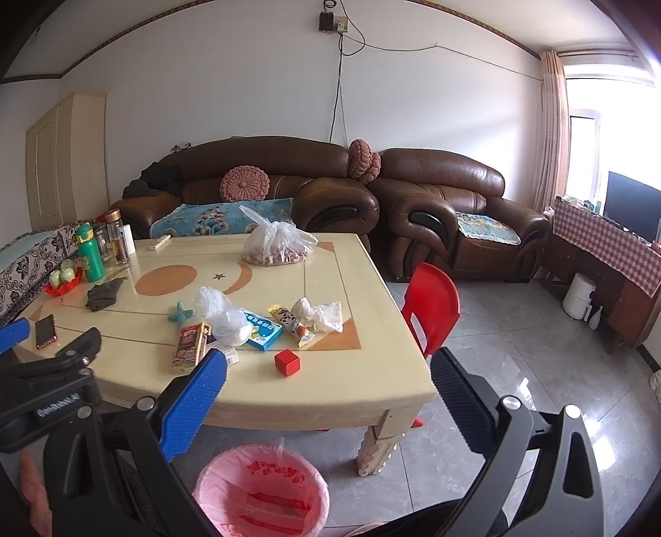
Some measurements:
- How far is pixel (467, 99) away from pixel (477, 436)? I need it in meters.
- 2.881 m
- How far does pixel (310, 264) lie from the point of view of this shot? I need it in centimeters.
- 77.0 cm
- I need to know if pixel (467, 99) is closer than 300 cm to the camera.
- Yes
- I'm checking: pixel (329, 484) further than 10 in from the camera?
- Yes
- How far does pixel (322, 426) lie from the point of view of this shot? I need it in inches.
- 15.8 in
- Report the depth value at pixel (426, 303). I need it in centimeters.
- 71.5 cm
